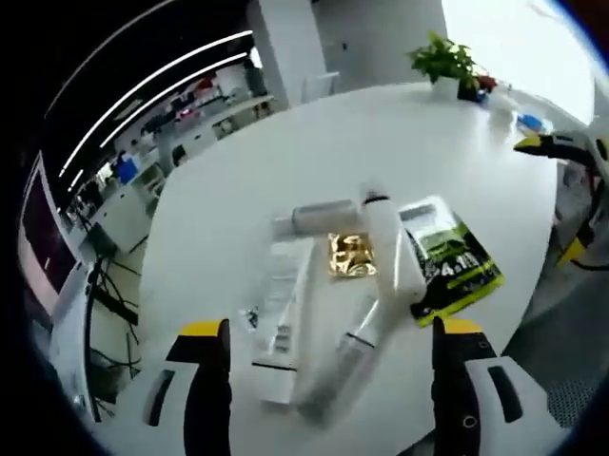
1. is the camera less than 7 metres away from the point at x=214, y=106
yes
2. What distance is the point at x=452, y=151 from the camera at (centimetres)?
Depth: 35.0 centimetres.
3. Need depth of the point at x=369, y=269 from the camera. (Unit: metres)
It's about 0.216 metres away.
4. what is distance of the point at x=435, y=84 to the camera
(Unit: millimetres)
It's about 633 millimetres away.
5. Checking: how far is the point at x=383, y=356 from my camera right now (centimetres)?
That's 15.3 centimetres.
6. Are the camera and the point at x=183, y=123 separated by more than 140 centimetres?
yes
